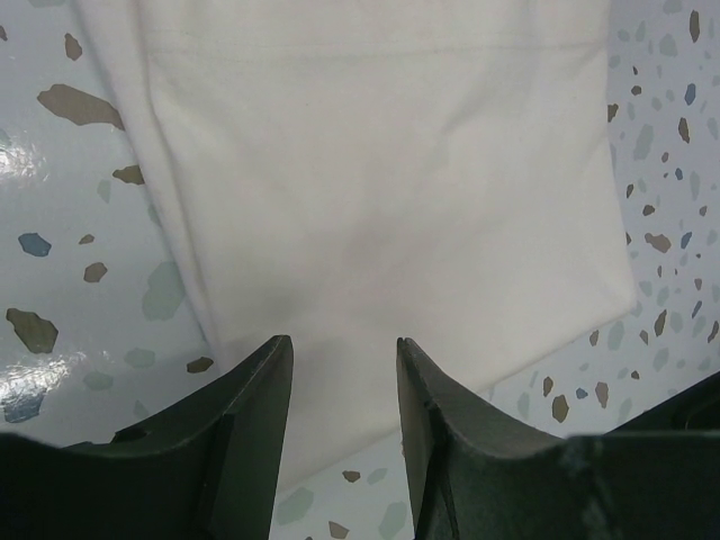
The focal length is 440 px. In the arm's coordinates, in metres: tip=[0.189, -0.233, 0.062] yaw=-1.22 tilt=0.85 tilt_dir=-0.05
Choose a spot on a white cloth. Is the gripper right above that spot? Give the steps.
White cloth: at (374, 171)
Going straight down, the gripper lands at: (298, 319)
Error right in the picture ~ 0.037 m
Error up in the picture ~ 0.069 m
Picture right, in the arm's axes = (cos(yaw), sin(yaw)) = (cos(-1.22), sin(-1.22)) = (0.344, -0.939)
Picture up, in the arm's axes = (-sin(yaw), cos(yaw)) = (0.939, 0.344)
Move = error right * picture right + error up * picture up = 0.037 * (0.344, -0.939) + 0.069 * (0.939, 0.344) = (0.078, -0.011) m
Goal = tip + move = (0.189, -0.233) + (0.078, -0.011) = (0.267, -0.244) m
Distance to move = sqrt(0.078**2 + (-0.011)**2) = 0.079 m
Lined up (within 0.02 m)? 0.079 >= 0.02, so no
